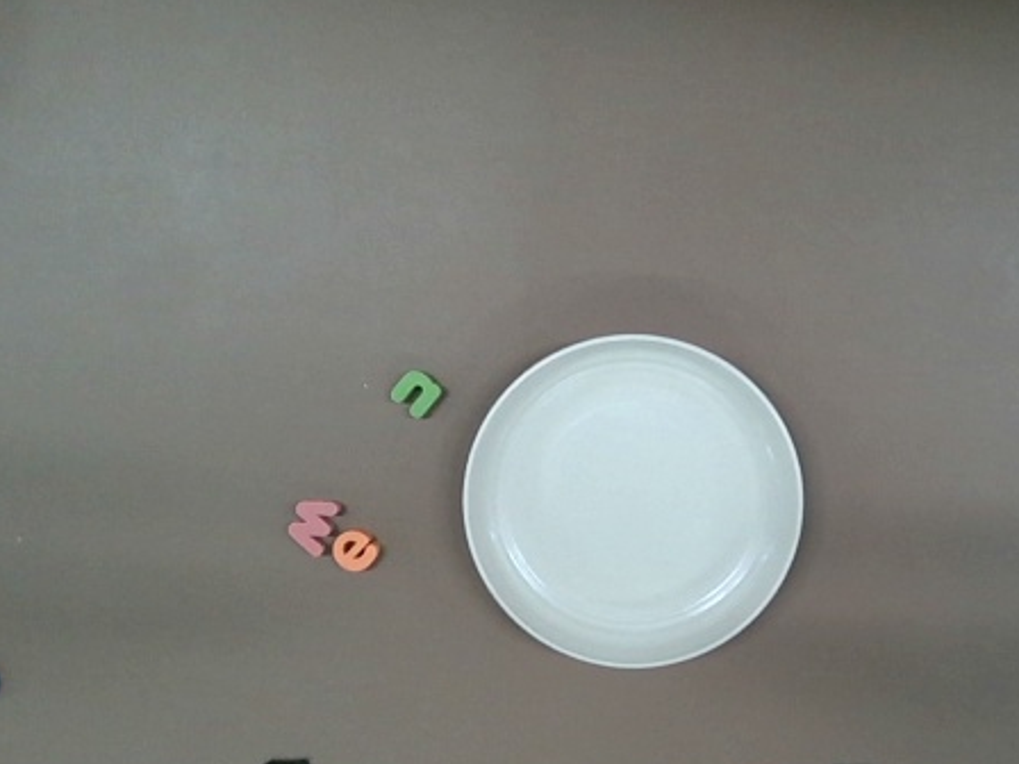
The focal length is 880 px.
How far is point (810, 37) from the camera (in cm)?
49.9
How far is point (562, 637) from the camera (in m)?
0.537
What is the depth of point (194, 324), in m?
0.521
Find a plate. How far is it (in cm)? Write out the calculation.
Location: (635, 490)
Edge pixels: (465, 501), (801, 501)
Size in pixels = 801 − 465 = 336 px
Real size ≈ 19.8 cm
Depth = focal length × real size ÷ size in pixels = 880 × 19.8 ÷ 336 = 51.9 cm
